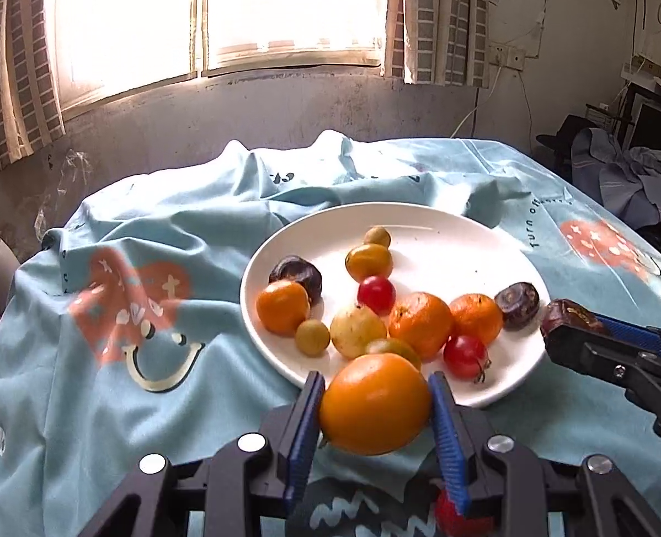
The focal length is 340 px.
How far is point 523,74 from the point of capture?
0.98m

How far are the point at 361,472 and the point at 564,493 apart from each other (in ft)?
0.43

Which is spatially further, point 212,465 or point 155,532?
point 212,465

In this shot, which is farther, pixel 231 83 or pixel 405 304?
pixel 231 83

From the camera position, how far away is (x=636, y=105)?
90.1 cm

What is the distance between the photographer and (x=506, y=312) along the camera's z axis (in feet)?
0.79

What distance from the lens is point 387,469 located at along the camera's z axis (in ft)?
0.53

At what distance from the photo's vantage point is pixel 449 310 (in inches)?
8.77

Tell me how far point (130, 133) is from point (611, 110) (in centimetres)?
185.1

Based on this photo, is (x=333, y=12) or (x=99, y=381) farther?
(x=333, y=12)

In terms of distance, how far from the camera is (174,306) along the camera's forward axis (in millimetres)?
274

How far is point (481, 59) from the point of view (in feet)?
2.62

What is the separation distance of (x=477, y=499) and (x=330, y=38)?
108.6 centimetres

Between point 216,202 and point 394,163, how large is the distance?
277 mm

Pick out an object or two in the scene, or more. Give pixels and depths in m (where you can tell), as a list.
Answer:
- blue tablecloth (72,412)
- orange tomato (372,412): 0.093 m
- white plate (507,385): 0.177 m

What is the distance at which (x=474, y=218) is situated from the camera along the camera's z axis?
0.37 m

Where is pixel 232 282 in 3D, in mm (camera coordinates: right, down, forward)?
(-89, 12, 297)

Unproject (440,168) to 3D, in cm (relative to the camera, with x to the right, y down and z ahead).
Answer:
(17.6, -16.7, 51.8)
